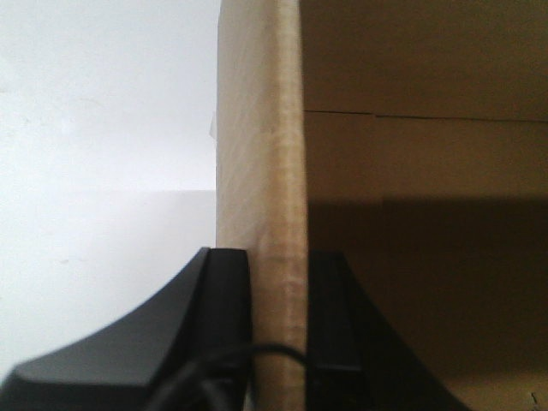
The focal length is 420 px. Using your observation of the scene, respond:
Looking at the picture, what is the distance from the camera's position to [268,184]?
96 millimetres

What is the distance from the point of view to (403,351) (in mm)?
79

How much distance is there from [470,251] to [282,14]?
0.328 metres

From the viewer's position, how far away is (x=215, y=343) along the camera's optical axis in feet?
0.260

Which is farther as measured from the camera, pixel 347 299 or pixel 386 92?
pixel 386 92

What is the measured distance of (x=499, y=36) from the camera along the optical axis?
0.941ft

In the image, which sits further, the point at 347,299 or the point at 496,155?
the point at 496,155

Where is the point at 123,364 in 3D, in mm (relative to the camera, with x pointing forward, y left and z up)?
(62, 21, -26)

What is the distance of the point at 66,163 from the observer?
1.270 ft

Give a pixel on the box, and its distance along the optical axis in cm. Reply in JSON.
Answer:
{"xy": [282, 170], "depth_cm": 9.2}

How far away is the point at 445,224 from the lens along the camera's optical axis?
36.7cm

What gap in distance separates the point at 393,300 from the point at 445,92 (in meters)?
0.178

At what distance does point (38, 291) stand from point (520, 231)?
1.367 ft

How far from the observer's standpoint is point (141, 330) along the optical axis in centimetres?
7.4

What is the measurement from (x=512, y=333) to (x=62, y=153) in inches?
15.89

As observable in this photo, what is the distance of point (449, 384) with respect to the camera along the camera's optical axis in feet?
0.934

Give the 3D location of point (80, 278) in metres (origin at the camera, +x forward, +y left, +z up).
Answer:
(0.354, 0.154, -0.077)

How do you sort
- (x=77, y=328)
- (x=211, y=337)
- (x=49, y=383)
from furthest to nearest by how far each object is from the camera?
(x=77, y=328), (x=211, y=337), (x=49, y=383)
